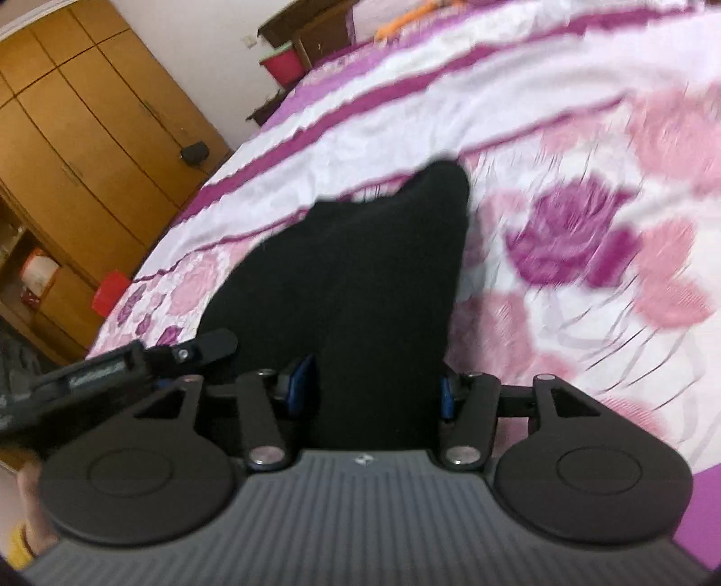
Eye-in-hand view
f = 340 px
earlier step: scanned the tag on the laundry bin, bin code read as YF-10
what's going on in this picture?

a gripper is holding a piece of dark, soft-looking fabric over a bed with a white, pink and purple floral cover, with a wooden wardrobe in the background.

Tell me how far into the scene the wooden wardrobe at x=90, y=149 sits, measured from the camera. Give it in cm. Digits only.

150.0

Is the surface at x=256, y=54 further away from the camera than the surface at x=261, y=185? (yes/no)

Yes.

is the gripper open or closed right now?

closed around something dark

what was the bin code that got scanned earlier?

YF-10

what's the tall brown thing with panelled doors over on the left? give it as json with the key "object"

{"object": "wardrobe"}

For the log: distance between the surface at x=261, y=185 and the wooden wardrobe at x=90, y=149? Give it in cm. Digits only.

201.3

Would you say the surface at x=496, y=159 or the surface at x=173, y=136 is farther from the camera?

surface at x=173, y=136

